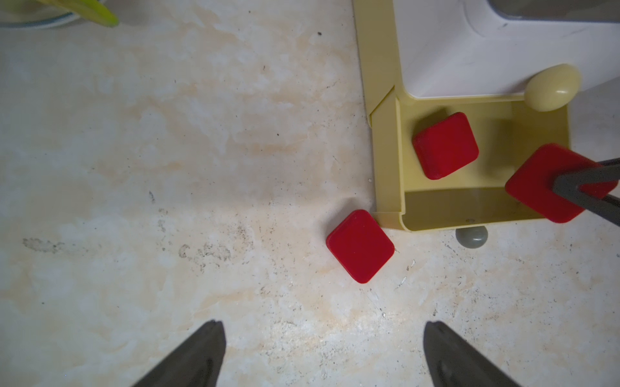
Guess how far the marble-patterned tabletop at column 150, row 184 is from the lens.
20.5 centimetres

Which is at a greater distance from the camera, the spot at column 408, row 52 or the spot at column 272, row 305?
the spot at column 272, row 305

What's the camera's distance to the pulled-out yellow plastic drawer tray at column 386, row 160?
20.7 centimetres

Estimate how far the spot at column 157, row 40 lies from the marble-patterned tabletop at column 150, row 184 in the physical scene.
13.1 centimetres

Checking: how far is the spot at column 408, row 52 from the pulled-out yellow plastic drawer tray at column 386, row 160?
8.1 centimetres

